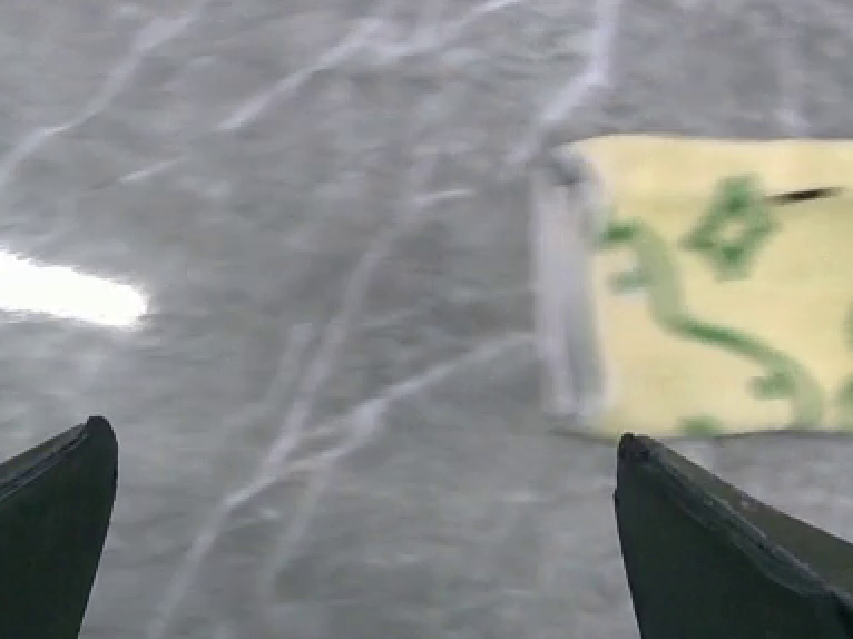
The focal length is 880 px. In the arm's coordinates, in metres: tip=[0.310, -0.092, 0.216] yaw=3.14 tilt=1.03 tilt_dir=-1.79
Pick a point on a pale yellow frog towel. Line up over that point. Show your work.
Pale yellow frog towel: pixel (729, 286)
Going straight down, the gripper lands at: (212, 443)
Offset right in the image ≈ 0.219 m
Offset up in the image ≈ 0.072 m
Image right, in the arm's axes = (cos(yaw), sin(yaw)) = (cos(3.14), sin(3.14)) = (-1.000, 0.002)
Image up, in the arm's axes = (-sin(yaw), cos(yaw)) = (-0.002, -1.000)
Move = offset right * image right + offset up * image up = 0.219 * (-1.000, 0.002) + 0.072 * (-0.002, -1.000) = (-0.219, -0.072) m
New position = tip + move = (0.310, -0.092) + (-0.219, -0.072) = (0.091, -0.164) m
Length of the move = sqrt((-0.219)^2 + (-0.072)^2) = 0.231 m
Lined up already (within 0.02 m)? 0.231 >= 0.02, so no
